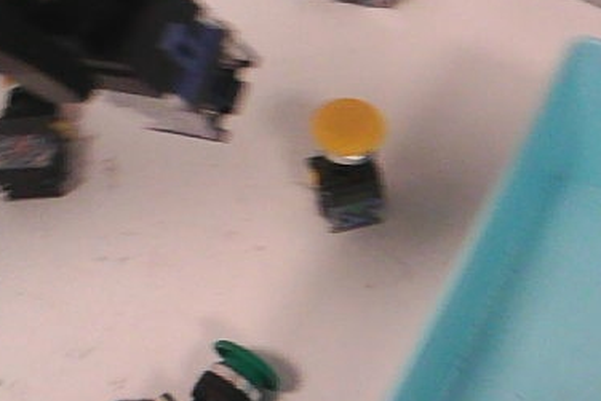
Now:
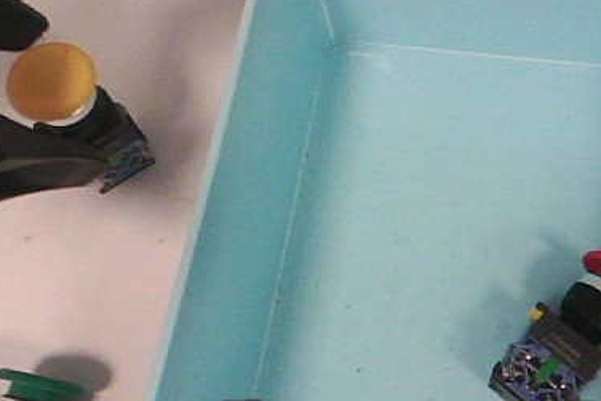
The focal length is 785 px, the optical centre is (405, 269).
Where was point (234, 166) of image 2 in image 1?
[494, 235]
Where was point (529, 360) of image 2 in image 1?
out of view
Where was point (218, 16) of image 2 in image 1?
[464, 129]
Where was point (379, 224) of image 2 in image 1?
[564, 334]
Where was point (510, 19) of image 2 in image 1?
out of view
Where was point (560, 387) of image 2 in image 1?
out of view
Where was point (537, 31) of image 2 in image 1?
out of view
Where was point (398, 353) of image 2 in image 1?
out of view
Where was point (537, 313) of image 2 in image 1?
out of view
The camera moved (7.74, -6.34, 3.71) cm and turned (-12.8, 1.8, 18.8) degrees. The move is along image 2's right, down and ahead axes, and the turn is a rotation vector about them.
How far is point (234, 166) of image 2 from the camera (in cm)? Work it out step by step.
In image 1: (494, 235)
Lens distortion: small
Corrected for the turn = (494, 235) rotated by (12.8, -1.8, -18.8) degrees = (427, 34)
Disparity in x = 427 - 234 = 193 px
Pixels from centre = 427 - 405 = 22 px
Depth = (focal length × move right - pixels from centre × move ahead) / disparity = (785 × 7.74 - 22 × 3.71) / 193 = (6075.9 - 81.62) / 193 = 5994.28 / 193 = 31.1 cm
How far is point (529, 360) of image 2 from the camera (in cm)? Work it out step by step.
In image 1: out of view, so can't triangulate
Depth ≈ 32.9 cm
